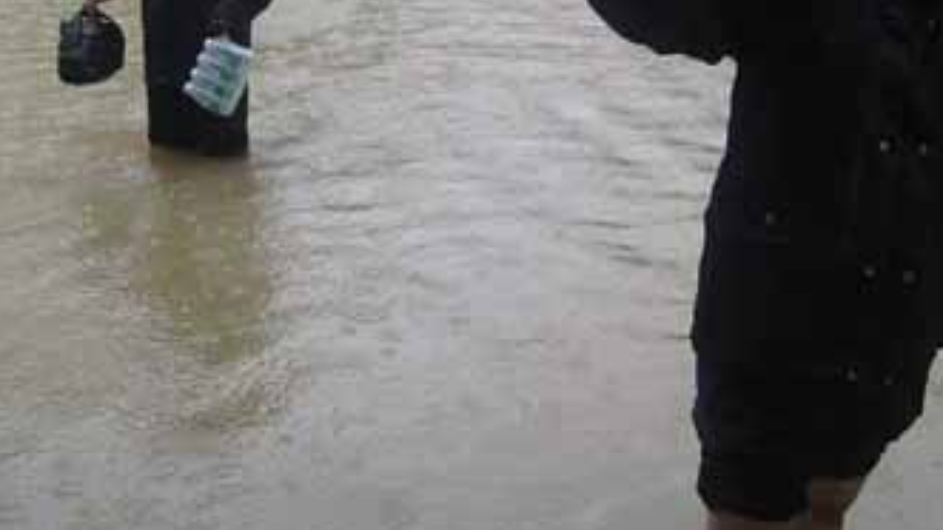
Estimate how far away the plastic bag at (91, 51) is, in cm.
650.0
